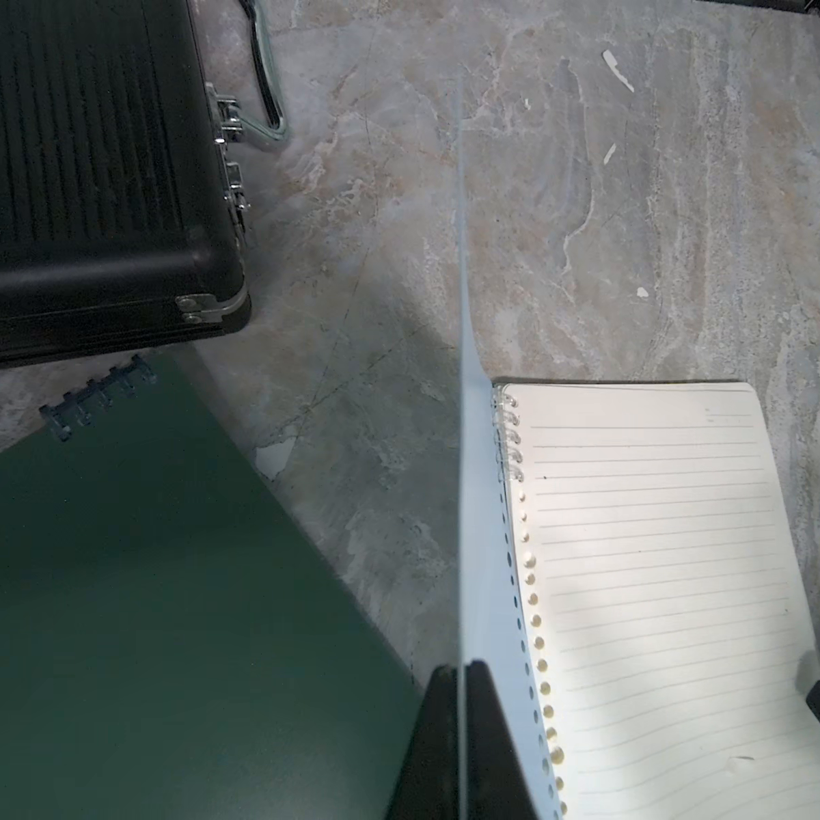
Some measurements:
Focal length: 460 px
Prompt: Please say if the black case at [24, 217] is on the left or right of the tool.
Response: left

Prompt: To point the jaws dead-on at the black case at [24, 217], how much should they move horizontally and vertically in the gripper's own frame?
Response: 15.2 centimetres to the left, 7.4 centimetres up

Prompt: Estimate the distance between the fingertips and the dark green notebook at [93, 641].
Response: 17.2 centimetres

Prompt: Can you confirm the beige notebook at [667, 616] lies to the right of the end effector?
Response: yep

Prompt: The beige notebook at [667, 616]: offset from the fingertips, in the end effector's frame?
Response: 11.1 centimetres to the right, 11.4 centimetres down, 11.3 centimetres forward

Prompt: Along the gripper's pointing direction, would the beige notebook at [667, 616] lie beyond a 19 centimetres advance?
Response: nope

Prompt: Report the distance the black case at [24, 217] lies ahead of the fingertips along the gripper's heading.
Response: 11.0 centimetres

